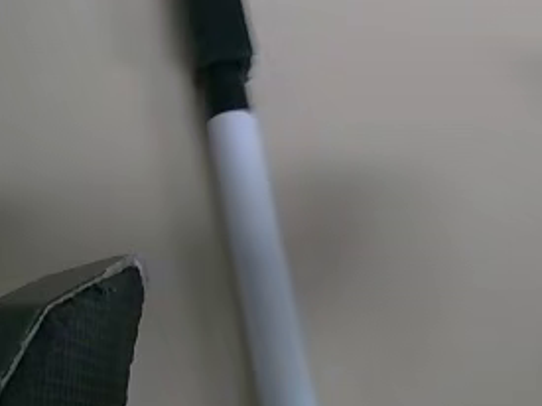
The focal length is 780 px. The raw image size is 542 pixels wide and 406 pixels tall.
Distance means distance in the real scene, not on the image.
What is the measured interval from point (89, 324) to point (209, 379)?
0.193 feet

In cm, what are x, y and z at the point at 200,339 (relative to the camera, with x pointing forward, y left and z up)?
(14.3, 1.3, -2.5)

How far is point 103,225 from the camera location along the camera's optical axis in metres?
0.148

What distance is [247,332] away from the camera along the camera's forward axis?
0.476ft

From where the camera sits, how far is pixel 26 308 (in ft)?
0.251

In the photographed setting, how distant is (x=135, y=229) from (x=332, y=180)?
40 millimetres

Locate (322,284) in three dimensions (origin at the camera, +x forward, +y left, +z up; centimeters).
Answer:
(15.1, -1.0, -1.6)

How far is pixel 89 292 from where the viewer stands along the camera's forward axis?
86mm

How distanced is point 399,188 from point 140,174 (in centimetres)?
5.2

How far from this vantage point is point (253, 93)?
0.532ft

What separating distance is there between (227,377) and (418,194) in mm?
54

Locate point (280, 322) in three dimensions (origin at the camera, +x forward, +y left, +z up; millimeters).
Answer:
(146, -2, -22)

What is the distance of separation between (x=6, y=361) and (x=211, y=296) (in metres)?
0.078

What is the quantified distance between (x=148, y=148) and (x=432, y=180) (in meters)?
0.058

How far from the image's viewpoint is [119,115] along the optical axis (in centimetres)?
15.6

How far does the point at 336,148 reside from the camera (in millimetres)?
161

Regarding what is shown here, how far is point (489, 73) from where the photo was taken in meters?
0.174

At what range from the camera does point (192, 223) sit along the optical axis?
151 millimetres

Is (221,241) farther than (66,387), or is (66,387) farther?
(221,241)

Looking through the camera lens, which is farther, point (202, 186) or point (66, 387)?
point (202, 186)
